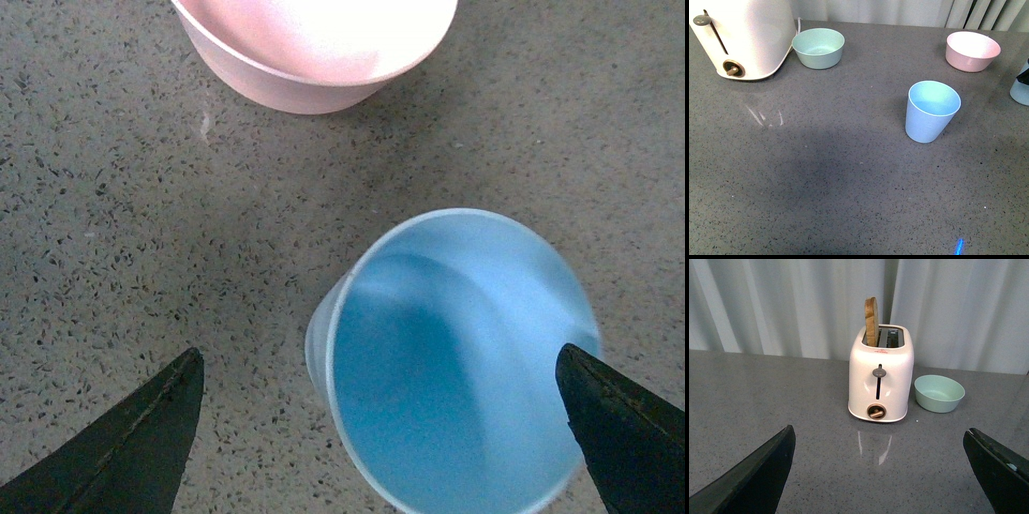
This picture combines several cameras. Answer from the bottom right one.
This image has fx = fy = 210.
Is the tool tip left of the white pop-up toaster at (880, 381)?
yes
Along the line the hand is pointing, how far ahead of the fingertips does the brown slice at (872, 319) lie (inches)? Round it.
~14 inches
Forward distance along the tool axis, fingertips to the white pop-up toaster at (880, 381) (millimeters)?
~267 millimeters
